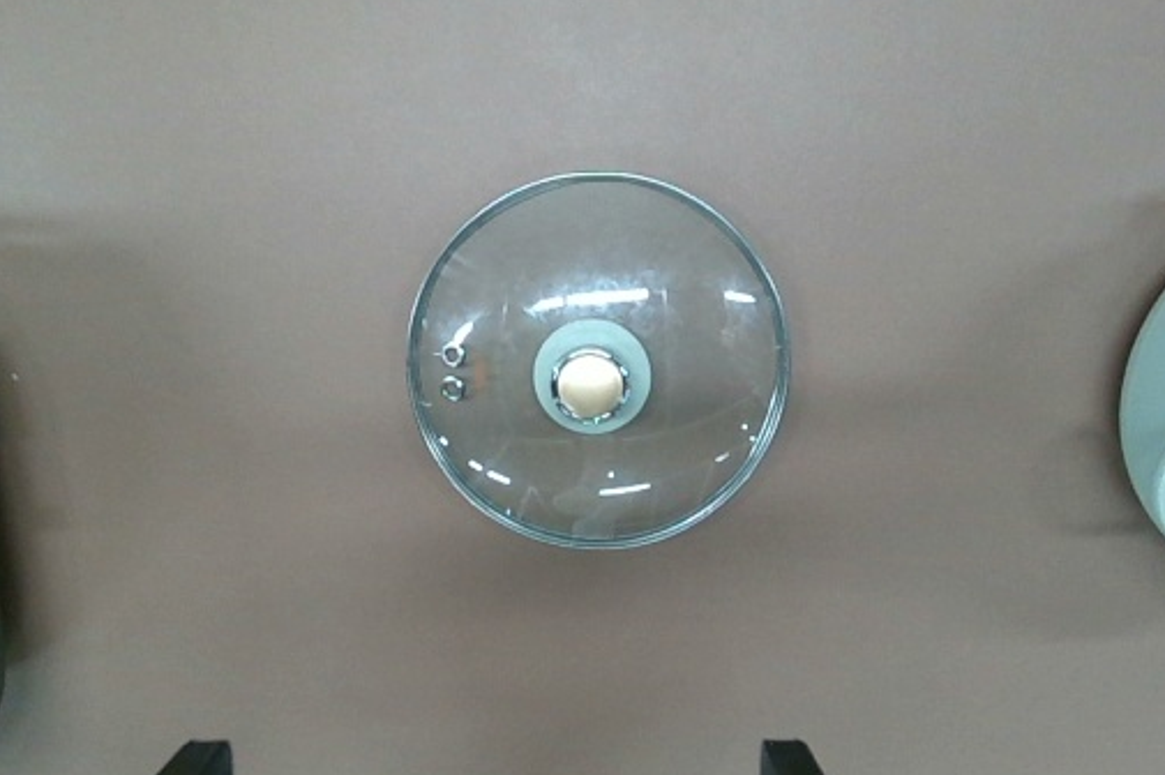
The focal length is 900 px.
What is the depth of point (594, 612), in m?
0.603
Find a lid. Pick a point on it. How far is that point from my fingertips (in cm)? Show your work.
Where the fingertips would meet: at (500, 760), depth ≈ 16.4 cm
Lid: at (598, 356), depth ≈ 52.6 cm
Forward = object depth − fingertip depth = 52.6 − 16.4 = 36.2 cm
Right of the fingertips ≈ 3.5 cm
Down from the fingertips ≈ -10.1 cm
Straight-line distance = √(forward² + right² + down²) = √(36.2² + 3.5² + (-10.1)²) = 37.7 cm
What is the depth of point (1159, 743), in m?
0.599
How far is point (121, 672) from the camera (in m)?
0.637
